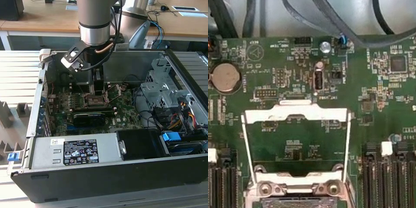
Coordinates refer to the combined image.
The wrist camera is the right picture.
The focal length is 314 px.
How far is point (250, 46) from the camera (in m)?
0.225
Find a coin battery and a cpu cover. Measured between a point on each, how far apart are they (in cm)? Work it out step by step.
Coin battery: pixel (224, 78), depth ≈ 21.8 cm
Cpu cover: pixel (295, 114), depth ≈ 22.1 cm
Difference in the image plane ≈ 5.5 cm
Depth difference = 22.1 - 21.8 = 0.3 cm
Total distance = sqrt(difference in the image plane^2 + depth difference^2) = sqrt(5.5^2 + 0.3^2) = 5.5 cm
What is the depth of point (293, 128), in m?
0.221
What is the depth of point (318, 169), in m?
0.218
